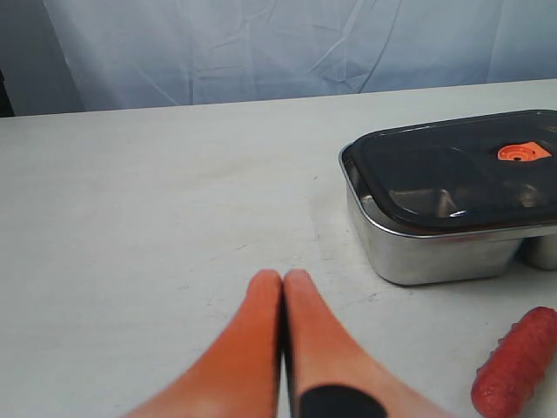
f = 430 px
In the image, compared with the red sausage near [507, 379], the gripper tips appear higher.
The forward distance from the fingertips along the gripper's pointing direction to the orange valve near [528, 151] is 0.232 meters.
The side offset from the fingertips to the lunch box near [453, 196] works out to 0.127 meters right.
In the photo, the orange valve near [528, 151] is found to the right of the gripper.
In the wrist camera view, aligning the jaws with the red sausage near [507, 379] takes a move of 0.130 meters right and 0.116 meters down.
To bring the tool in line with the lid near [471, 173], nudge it right.
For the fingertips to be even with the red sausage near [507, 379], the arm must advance 0.093 meters.
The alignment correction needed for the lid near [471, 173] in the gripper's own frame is 0.149 meters right and 0.034 meters down.
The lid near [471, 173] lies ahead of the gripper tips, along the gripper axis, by 0.217 meters.
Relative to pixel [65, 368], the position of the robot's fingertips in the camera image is higher.
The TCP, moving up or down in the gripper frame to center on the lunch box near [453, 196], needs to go 0.043 meters down.
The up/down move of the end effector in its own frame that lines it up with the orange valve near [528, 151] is 0.021 meters down.
